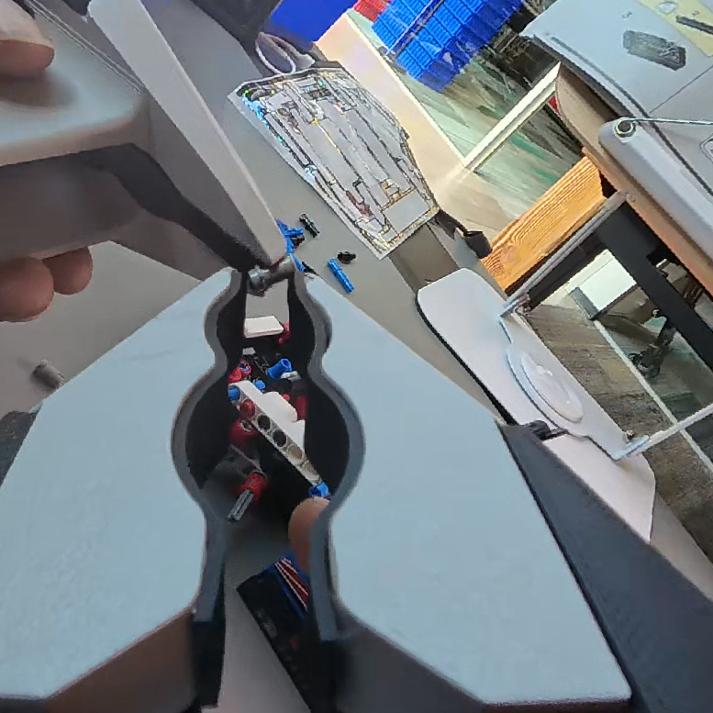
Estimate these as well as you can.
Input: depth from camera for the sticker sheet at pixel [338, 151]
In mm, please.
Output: about 570 mm
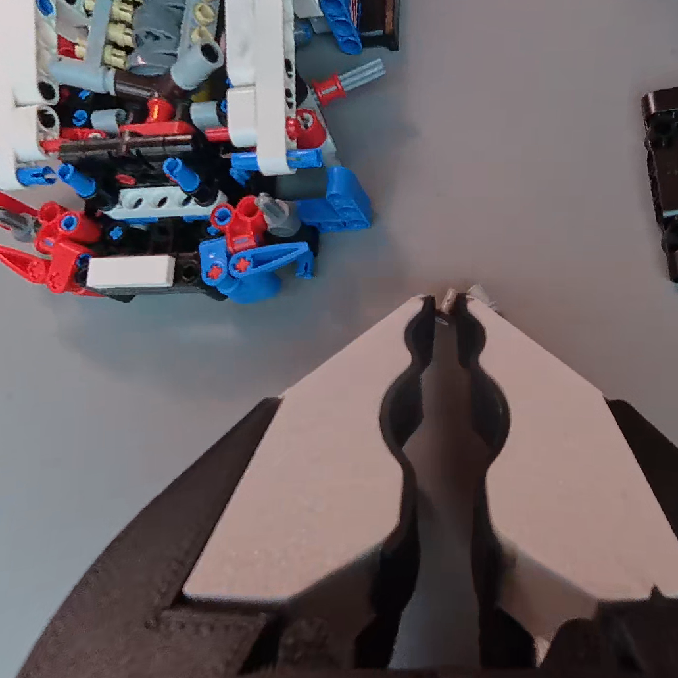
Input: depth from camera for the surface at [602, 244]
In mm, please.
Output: about 141 mm
